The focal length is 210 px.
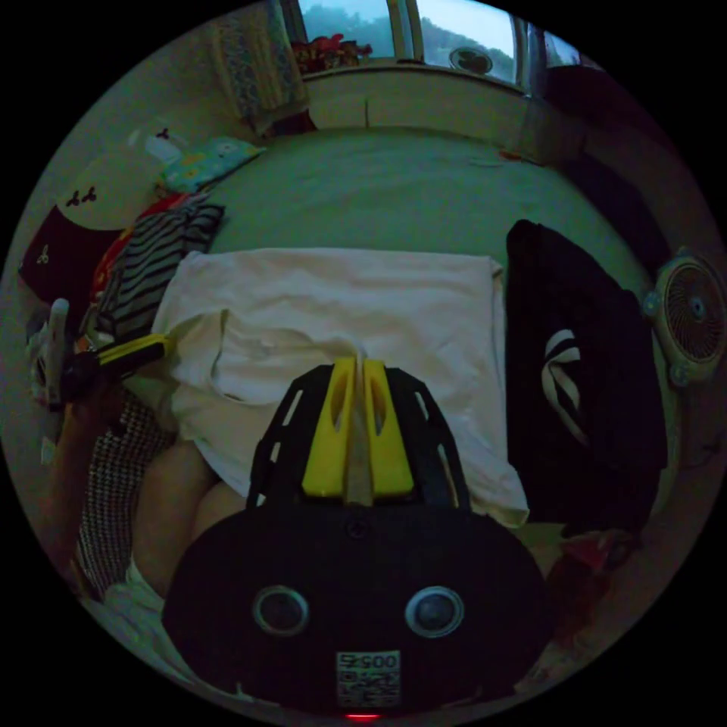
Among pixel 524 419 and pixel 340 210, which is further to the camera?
pixel 340 210

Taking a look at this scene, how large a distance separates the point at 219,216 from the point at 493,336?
598 mm

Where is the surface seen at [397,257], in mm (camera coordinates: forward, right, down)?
(258, 43, -147)

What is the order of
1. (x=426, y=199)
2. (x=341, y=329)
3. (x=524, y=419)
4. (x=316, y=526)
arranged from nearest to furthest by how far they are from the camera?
1. (x=316, y=526)
2. (x=524, y=419)
3. (x=341, y=329)
4. (x=426, y=199)

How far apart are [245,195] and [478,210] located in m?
0.643

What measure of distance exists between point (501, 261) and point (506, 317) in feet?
0.359

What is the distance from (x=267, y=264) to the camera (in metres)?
0.283

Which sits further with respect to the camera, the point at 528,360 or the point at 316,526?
the point at 528,360

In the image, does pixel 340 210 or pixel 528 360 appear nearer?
pixel 528 360

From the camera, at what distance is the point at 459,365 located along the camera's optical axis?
200 mm

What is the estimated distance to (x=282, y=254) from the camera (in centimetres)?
27.9

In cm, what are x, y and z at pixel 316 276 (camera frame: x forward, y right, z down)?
(26.8, -6.6, -12.4)

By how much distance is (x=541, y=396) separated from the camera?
0.522 ft

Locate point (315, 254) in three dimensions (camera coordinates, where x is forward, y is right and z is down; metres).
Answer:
(0.275, -0.072, -0.164)

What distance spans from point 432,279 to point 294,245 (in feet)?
0.761

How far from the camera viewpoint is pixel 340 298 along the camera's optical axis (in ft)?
0.815

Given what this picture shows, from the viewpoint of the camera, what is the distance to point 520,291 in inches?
8.21

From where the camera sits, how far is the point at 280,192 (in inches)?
16.31

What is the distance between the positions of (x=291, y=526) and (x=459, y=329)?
22.3cm

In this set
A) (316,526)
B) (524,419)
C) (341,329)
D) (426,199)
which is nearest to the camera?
(316,526)

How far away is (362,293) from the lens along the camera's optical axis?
248mm

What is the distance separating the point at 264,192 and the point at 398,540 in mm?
725

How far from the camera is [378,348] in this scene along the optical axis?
0.222 metres
